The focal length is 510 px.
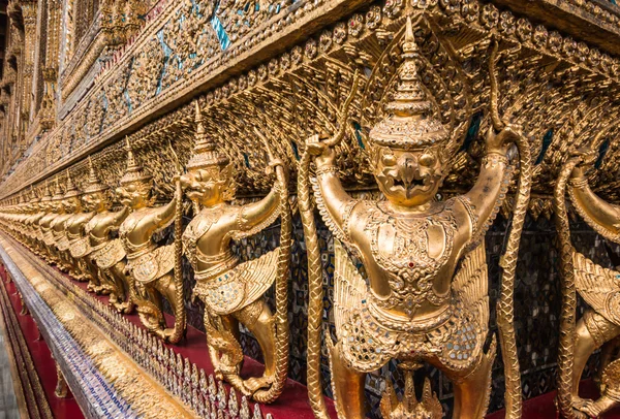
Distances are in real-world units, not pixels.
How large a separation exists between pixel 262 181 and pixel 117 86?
135cm

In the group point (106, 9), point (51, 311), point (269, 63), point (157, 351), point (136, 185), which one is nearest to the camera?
point (269, 63)

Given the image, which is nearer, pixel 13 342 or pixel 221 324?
pixel 221 324

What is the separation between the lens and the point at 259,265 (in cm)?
113

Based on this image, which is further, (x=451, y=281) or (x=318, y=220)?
(x=318, y=220)

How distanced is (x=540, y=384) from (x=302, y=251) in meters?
0.64

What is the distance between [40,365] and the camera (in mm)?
3184

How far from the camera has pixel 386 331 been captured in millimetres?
751

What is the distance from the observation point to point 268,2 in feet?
3.40

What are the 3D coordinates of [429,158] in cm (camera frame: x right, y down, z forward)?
(16, -7, 70)

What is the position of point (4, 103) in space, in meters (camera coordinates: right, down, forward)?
(-10.33, -3.58, 17.09)

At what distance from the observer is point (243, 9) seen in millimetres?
1152

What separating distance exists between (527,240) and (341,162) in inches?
19.0

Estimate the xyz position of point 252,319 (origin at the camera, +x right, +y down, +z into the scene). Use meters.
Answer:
(-0.13, 0.24, 1.11)

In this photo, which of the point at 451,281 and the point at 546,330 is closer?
the point at 451,281

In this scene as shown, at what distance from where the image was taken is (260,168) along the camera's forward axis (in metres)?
1.34

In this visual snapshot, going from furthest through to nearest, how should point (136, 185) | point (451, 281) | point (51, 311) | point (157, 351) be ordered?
point (51, 311) > point (136, 185) > point (157, 351) > point (451, 281)

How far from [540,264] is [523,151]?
462 mm

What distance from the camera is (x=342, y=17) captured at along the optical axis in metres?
0.82

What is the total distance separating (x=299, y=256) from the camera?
1269mm

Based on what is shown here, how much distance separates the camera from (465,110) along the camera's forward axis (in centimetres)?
84

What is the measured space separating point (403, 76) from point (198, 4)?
3.06ft

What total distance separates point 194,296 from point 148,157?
70 cm
